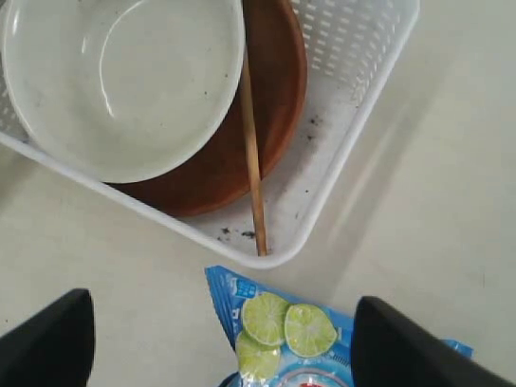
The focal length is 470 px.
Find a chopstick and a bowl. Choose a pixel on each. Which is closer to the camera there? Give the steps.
Chopstick: pixel (245, 84), depth ≈ 23.3 cm
Bowl: pixel (122, 85), depth ≈ 27.0 cm
Compare the depths: 23.3 < 27.0
Answer: chopstick
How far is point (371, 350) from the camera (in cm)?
10.7
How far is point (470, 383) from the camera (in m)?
0.078
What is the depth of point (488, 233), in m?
0.260
